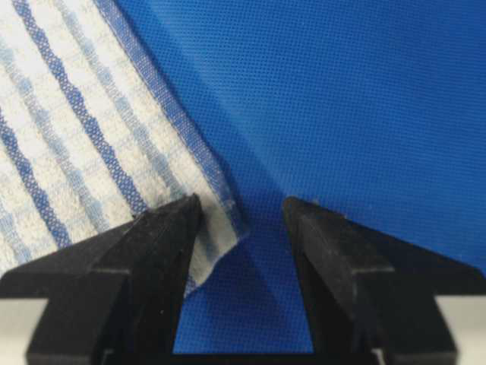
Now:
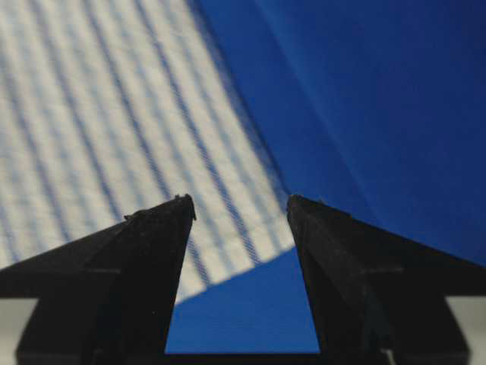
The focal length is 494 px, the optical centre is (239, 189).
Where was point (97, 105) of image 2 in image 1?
out of view
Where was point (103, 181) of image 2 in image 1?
out of view
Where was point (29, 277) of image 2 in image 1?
on the gripper
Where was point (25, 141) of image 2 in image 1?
out of view
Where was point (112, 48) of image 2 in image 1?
out of view
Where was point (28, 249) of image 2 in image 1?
out of view
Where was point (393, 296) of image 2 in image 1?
on the gripper
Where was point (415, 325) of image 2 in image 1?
on the gripper
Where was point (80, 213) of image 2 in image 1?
out of view
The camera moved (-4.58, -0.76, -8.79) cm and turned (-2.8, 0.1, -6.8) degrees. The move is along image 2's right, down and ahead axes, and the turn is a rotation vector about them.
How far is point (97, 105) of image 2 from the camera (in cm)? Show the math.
In image 1: out of view, so can't triangulate
Estimated depth ≈ 27.1 cm
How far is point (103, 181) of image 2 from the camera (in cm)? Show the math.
In image 1: out of view, so can't triangulate
Estimated depth ≈ 26.4 cm
